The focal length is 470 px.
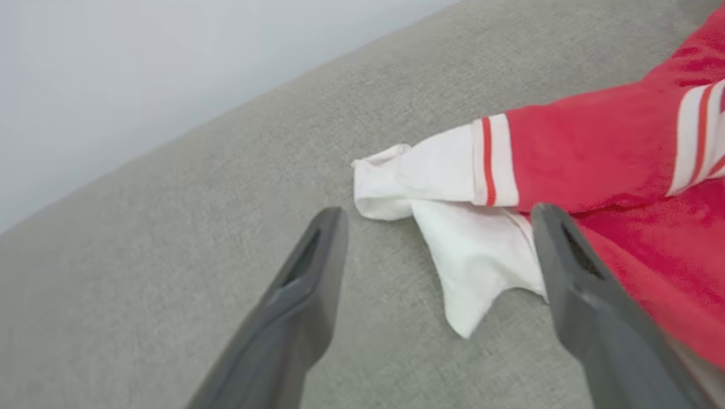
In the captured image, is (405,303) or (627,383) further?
(405,303)

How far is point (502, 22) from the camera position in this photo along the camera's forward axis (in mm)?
323

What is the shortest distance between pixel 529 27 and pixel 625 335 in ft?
0.97

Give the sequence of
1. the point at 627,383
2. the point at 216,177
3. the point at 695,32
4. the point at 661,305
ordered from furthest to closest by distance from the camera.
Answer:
the point at 216,177
the point at 695,32
the point at 661,305
the point at 627,383

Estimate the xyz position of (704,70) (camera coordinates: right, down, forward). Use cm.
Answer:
(18.0, -6.9, 21.5)

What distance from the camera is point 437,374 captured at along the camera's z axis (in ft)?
0.64

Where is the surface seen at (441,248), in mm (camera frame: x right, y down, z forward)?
(33, 19, 199)

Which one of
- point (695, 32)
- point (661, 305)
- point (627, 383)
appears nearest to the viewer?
point (627, 383)

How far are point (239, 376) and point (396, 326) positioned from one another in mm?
149

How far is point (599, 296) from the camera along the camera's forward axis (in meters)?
0.07

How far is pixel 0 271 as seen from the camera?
1.105 feet

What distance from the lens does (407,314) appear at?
215 mm

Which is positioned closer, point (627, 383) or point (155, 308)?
point (627, 383)

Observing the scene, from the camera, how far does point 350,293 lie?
0.23m

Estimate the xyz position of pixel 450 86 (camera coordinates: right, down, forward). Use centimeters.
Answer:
(5.7, -7.6, 29.5)

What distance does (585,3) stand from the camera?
307 mm

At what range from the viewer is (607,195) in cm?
18.9

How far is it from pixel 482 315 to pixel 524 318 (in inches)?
0.70

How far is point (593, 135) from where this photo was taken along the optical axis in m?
0.19

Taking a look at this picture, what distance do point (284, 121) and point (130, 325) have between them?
147mm

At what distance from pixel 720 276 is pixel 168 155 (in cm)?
33.6

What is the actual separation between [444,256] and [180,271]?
0.15 m
